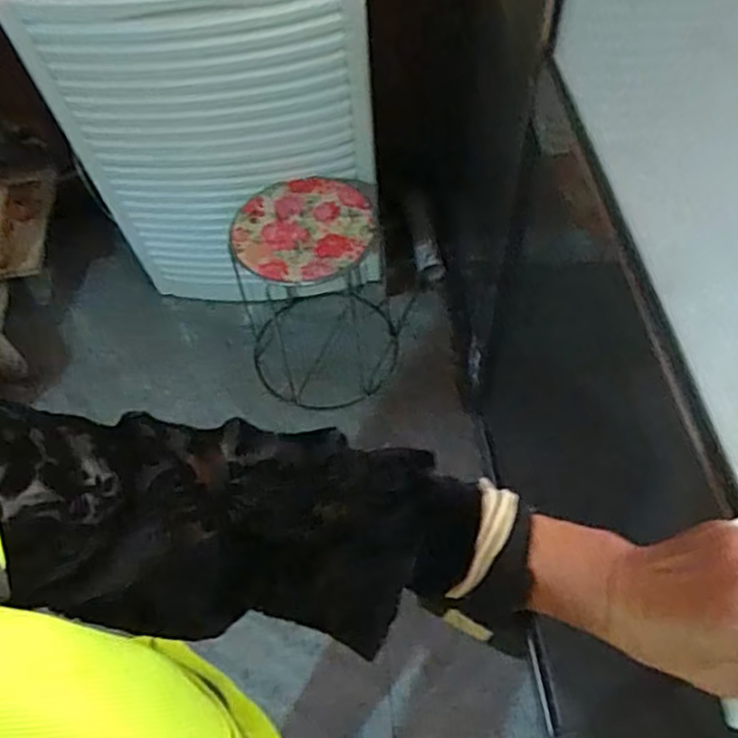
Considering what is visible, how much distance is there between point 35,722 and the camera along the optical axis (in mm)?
215

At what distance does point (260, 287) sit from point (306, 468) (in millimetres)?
1448

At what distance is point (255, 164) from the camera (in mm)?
1414

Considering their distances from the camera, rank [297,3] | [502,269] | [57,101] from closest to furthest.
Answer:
[297,3] → [57,101] → [502,269]

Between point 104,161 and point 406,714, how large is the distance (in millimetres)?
1270

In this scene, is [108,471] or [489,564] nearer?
[108,471]

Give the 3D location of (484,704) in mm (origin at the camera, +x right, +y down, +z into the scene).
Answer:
(205, 597, 1185)

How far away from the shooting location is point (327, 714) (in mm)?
1225

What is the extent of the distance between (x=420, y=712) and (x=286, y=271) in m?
0.848

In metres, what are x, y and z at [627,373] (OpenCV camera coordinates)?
(0.676, 0.011, 1.742)

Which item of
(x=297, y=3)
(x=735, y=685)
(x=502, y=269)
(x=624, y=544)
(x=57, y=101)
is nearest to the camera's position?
(x=735, y=685)

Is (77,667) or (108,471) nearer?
(77,667)

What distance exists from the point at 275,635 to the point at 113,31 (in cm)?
115.3

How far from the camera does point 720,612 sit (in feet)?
1.006

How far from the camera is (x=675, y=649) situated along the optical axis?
33.2 cm

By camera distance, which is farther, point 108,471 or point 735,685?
point 735,685

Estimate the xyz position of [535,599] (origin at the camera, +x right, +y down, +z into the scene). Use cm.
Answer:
(9.0, 12.5, 36.0)

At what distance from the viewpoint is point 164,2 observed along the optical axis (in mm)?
1143

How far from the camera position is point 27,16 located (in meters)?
1.152

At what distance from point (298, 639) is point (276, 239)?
778 mm

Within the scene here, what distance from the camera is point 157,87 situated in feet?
4.060

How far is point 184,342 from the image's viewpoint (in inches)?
75.05

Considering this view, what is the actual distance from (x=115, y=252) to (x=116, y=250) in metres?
0.016
